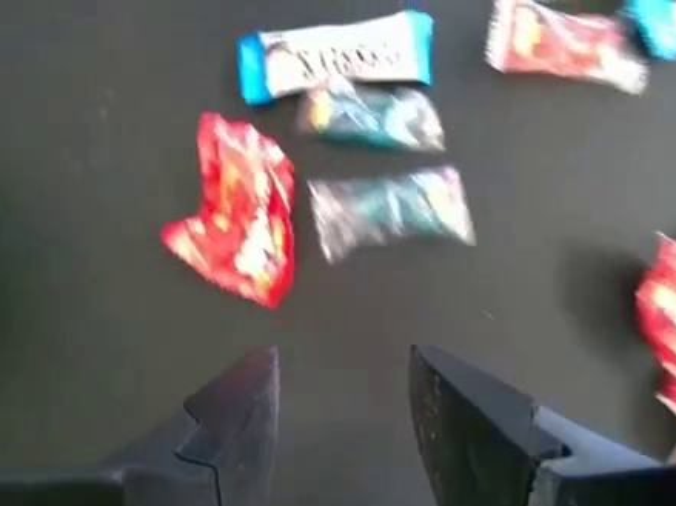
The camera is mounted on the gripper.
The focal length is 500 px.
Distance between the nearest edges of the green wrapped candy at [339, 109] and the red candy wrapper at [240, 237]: 0.6 inches
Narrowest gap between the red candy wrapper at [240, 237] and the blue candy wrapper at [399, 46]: 0.5 inches
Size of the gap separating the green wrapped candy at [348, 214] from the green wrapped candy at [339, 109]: 0.4 inches
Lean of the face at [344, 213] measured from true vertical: 78°
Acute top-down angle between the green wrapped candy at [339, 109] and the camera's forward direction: 83°
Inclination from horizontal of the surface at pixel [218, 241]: 5°
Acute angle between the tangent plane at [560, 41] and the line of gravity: 80°
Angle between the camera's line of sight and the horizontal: 87°
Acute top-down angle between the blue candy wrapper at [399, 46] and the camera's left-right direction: 6°
